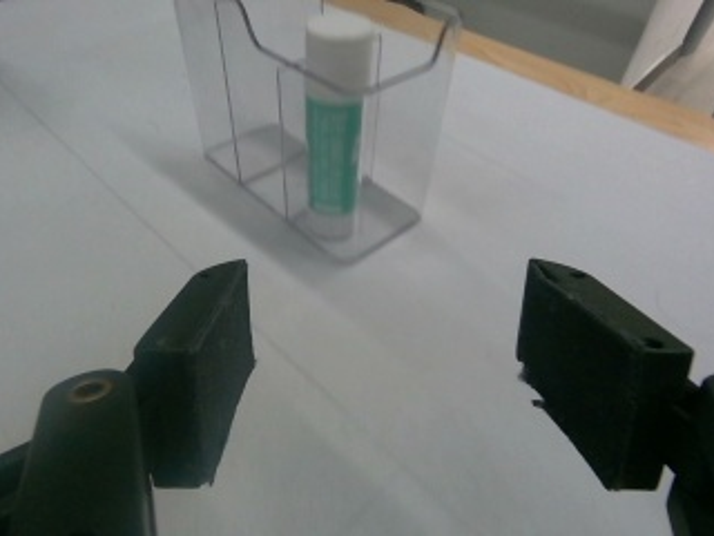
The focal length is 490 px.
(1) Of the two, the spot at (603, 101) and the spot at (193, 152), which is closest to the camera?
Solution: the spot at (193, 152)
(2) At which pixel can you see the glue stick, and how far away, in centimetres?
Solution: (335, 123), 18.8 cm
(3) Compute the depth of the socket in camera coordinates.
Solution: not visible
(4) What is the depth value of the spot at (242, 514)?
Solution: 15.3 cm
